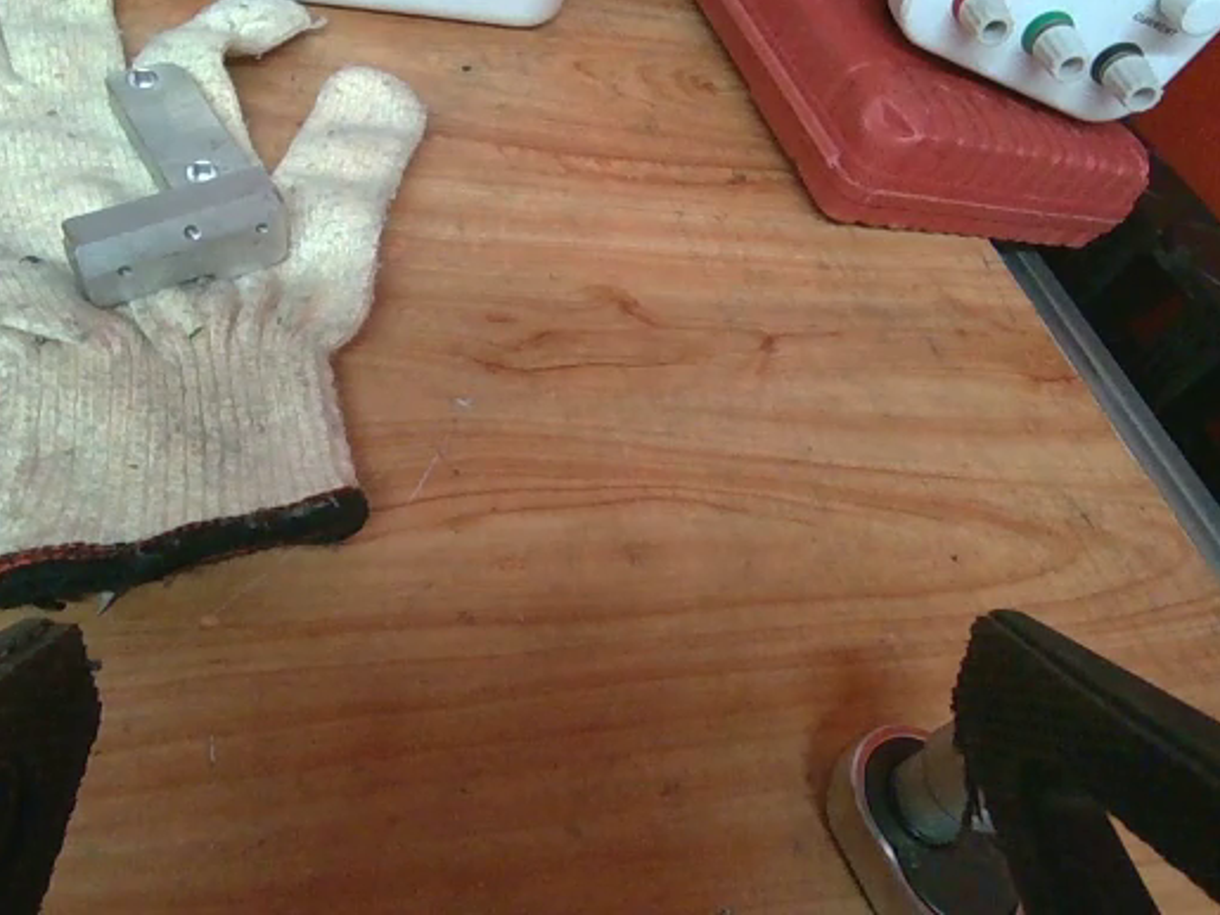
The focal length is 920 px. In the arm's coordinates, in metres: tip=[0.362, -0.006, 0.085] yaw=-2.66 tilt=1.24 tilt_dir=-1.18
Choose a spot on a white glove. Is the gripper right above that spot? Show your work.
White glove: pixel (27, 214)
Where the gripper would land: (416, 850)
Offset right in the image ≈ -0.102 m
Offset up in the image ≈ 0.121 m
Image right, in the arm's axes = (cos(yaw), sin(yaw)) = (cos(-2.66), sin(-2.66)) = (-0.886, -0.463)
Image up, in the arm's axes = (-sin(yaw), cos(yaw)) = (0.463, -0.886)
Move = offset right · image right + offset up · image up = -0.102 · (-0.886, -0.463) + 0.121 · (0.463, -0.886) = (0.146, -0.060) m
Target = tip + move = (0.362, -0.006) + (0.146, -0.060) = (0.508, -0.066) m
Length of the move = √(0.146² + (-0.060)²) = 0.158 m
Lined up (within 0.02 m)? 0.158 ≥ 0.02, so no
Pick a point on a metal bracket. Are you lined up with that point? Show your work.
Metal bracket: pixel (181, 193)
Where the gripper would land: (416, 850)
Offset right in the image ≈ -0.067 m
Offset up in the image ≈ 0.121 m
Image right, in the arm's axes = (cos(yaw), sin(yaw)) = (cos(-2.66), sin(-2.66)) = (-0.886, -0.463)
Image up, in the arm's axes = (-sin(yaw), cos(yaw)) = (0.463, -0.886)
Move = offset right · image right + offset up · image up = -0.067 · (-0.886, -0.463) + 0.121 · (0.463, -0.886) = (0.115, -0.076) m
Target = tip + move = (0.362, -0.006) + (0.115, -0.076) = (0.477, -0.082) m
Length of the move = √(0.115² + (-0.076)²) = 0.138 m
Lined up (within 0.02 m)? 0.138 ≥ 0.02, so no
